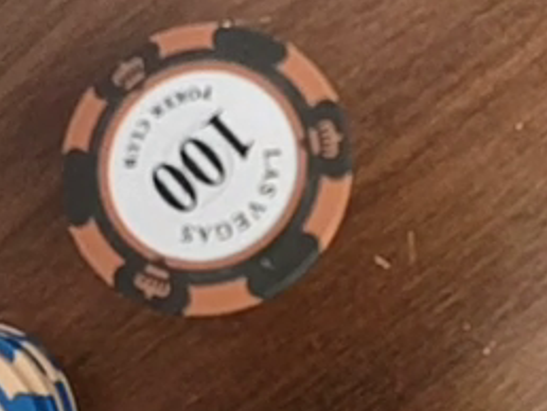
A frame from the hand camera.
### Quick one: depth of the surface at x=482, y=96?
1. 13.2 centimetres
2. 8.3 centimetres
1

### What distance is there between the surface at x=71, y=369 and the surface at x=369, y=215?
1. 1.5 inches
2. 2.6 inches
2

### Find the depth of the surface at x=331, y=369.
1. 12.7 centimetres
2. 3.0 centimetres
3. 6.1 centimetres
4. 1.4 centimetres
1

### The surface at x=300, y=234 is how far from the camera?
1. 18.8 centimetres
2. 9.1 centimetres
2

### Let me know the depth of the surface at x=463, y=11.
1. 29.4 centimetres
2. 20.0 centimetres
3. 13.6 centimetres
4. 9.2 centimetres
3

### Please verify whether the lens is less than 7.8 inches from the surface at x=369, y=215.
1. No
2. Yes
2

